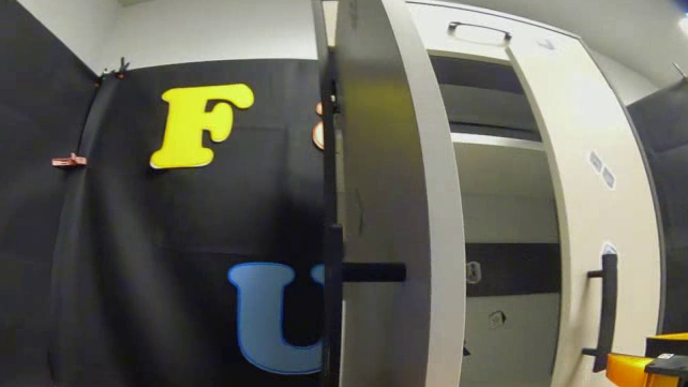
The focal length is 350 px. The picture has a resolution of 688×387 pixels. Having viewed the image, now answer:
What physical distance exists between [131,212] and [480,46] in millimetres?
916

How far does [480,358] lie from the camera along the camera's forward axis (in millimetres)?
565

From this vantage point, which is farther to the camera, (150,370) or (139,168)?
(139,168)

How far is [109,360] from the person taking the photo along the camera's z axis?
0.63 m

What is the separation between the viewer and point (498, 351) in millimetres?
568

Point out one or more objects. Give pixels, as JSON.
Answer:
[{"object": "handle", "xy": [604, 311]}]

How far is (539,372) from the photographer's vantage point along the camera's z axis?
1.785ft

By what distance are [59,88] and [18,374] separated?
0.87 m

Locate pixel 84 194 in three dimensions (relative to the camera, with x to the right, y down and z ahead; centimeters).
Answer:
(-69.7, -3.1, 74.4)

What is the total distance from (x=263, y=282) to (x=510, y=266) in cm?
58.5

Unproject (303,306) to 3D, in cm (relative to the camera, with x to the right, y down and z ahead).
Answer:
(-9.4, 31.5, 80.1)

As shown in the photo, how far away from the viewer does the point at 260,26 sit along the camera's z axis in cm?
144.8

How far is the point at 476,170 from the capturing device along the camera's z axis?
1.792ft

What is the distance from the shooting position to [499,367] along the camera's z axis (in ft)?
1.82

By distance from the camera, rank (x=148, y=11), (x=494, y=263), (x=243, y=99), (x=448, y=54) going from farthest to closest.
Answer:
(x=148, y=11) > (x=243, y=99) > (x=494, y=263) > (x=448, y=54)

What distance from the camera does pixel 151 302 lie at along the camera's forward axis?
730 millimetres

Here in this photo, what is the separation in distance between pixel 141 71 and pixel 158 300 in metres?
0.89

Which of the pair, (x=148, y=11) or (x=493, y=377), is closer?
(x=493, y=377)
